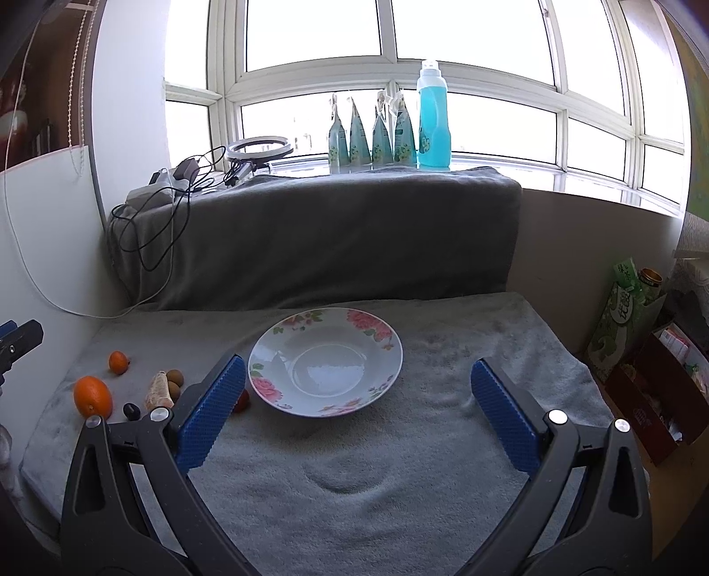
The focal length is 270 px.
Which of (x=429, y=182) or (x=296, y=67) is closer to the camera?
(x=429, y=182)

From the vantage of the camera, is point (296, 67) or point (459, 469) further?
point (296, 67)

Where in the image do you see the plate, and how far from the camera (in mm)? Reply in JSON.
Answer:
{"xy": [325, 361], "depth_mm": 326}

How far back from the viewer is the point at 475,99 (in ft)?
3.081

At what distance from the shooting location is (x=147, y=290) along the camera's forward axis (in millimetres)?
460

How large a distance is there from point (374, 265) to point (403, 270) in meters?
0.049

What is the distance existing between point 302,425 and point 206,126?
45.84 inches

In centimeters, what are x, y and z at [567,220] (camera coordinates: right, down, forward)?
(40.4, -11.3, 39.7)

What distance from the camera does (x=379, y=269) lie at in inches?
17.17

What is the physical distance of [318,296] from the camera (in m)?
0.456

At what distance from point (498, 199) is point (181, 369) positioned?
0.535m

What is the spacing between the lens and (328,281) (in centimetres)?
44.8

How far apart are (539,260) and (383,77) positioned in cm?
91.2

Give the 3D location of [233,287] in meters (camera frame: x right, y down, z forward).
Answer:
(-0.219, 0.014, 0.452)

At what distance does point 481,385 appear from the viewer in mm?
97

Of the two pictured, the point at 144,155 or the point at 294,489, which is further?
the point at 144,155

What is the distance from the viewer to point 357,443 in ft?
0.735

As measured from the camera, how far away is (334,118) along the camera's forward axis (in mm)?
666
